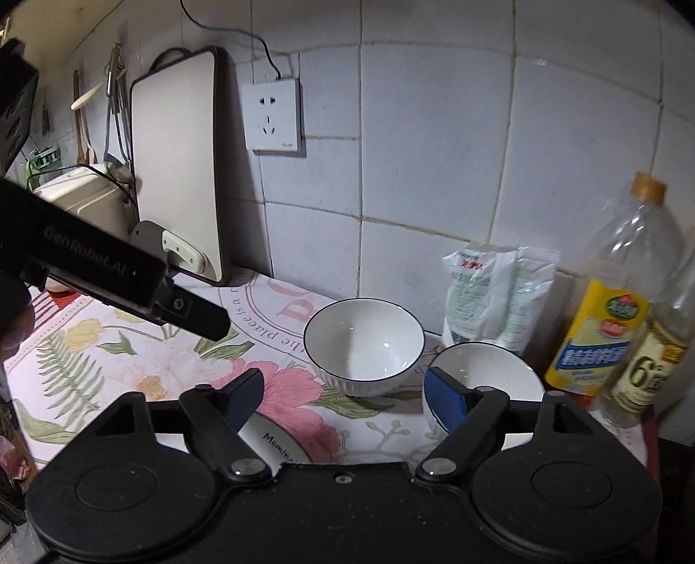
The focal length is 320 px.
What distance is the point at 254,296 from the camera at? Answer: 18.3 in
What distance is the point at 316,225 from the camera at? Answer: 16.4 in
What distance is the white bag at 494,295 from the camera at? Answer: 11.9 in
What distance is the point at 513,80 from the camera at? Answer: 8.2 in
